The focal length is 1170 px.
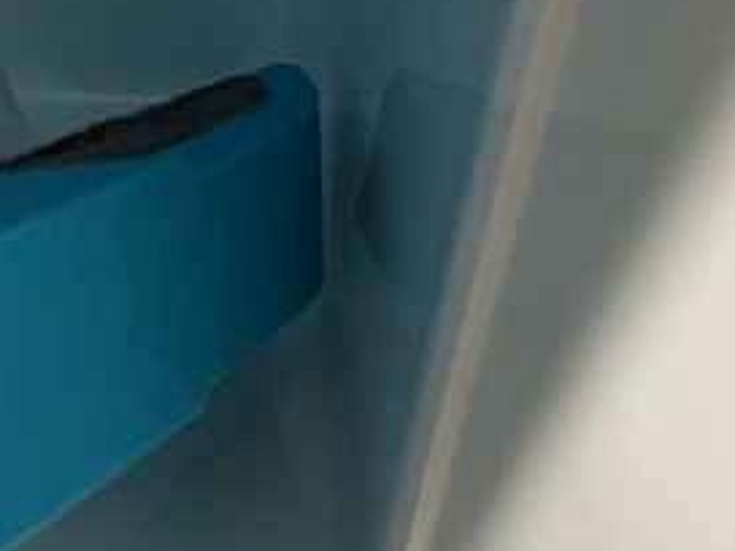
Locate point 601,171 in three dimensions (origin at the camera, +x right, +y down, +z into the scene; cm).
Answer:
(1.8, -0.8, 9.0)

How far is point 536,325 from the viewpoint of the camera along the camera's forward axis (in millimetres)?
103

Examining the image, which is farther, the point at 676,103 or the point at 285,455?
the point at 285,455

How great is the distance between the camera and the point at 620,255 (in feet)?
0.286

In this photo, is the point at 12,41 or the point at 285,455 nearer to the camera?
the point at 285,455

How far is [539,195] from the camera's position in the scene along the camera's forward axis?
0.101 metres

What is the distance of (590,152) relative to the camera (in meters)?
0.092

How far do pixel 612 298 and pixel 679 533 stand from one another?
0.73 inches

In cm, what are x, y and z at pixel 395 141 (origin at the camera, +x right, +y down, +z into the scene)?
(0.3, -1.6, 14.4)

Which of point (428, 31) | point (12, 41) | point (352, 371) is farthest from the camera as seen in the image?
point (12, 41)

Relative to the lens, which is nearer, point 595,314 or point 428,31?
point 595,314

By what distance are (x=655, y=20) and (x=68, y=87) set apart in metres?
0.173

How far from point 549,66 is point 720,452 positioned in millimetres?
38

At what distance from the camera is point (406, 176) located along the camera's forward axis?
0.138 meters

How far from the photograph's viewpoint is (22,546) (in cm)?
15.6

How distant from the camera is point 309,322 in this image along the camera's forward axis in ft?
0.613

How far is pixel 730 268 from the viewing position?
2.87 inches

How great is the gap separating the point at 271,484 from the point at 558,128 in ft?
0.285

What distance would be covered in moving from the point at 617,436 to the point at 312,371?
97 mm

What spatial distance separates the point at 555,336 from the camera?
9.9 centimetres

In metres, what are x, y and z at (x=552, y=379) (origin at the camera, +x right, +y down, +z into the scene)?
(0.016, 0.009, 0.100)

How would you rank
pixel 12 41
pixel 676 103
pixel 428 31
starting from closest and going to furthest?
pixel 676 103 → pixel 428 31 → pixel 12 41
